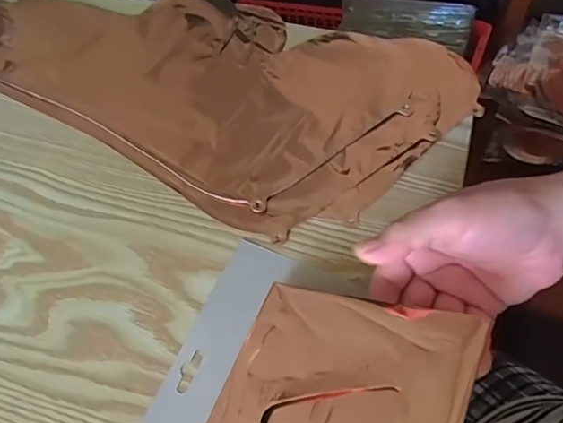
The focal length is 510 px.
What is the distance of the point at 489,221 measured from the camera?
26.2cm

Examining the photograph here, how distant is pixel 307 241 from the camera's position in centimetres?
36.6

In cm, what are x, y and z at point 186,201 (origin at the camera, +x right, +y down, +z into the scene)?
(-7.4, -0.8, 39.0)

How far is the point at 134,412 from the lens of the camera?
310mm

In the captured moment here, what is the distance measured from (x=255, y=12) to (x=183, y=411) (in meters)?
0.382

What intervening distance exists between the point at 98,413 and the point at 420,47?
0.399 m

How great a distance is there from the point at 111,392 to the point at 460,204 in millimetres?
236

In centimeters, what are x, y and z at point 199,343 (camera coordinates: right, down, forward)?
(-5.3, 8.5, 32.9)

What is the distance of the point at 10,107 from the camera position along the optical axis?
17.81 inches

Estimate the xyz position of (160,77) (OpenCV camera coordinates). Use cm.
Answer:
(-11.2, -12.5, 46.8)

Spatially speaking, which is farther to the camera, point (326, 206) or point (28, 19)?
point (28, 19)

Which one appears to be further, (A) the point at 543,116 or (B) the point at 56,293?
(A) the point at 543,116

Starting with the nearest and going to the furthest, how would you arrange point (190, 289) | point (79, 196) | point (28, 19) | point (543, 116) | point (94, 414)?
point (94, 414) < point (190, 289) < point (79, 196) < point (28, 19) < point (543, 116)

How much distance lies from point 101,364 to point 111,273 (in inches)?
2.53

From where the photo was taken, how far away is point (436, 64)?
0.455m

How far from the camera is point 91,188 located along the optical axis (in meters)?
0.402

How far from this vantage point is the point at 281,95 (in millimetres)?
444

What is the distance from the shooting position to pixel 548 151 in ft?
2.418

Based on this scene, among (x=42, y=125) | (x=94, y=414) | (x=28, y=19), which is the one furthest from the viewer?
(x=28, y=19)

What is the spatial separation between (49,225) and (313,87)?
0.801ft

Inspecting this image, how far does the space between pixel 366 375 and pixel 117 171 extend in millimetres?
260

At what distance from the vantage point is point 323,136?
411 millimetres

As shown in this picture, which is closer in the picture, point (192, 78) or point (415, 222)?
point (415, 222)
